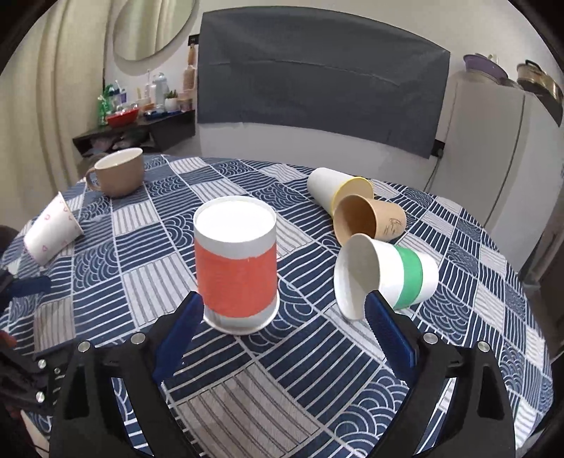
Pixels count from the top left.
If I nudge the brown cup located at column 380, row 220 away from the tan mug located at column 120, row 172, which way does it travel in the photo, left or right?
Right.
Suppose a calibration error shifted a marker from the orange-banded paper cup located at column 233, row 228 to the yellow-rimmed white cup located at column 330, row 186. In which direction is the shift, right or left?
Right.
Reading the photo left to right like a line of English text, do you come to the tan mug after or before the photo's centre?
Before.
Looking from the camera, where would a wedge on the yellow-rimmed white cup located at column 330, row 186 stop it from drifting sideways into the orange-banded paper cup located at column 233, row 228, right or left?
Left.
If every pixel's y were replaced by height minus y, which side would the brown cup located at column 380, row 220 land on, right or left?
Right.
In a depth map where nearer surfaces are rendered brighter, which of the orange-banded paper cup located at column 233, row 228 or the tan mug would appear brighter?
The orange-banded paper cup.
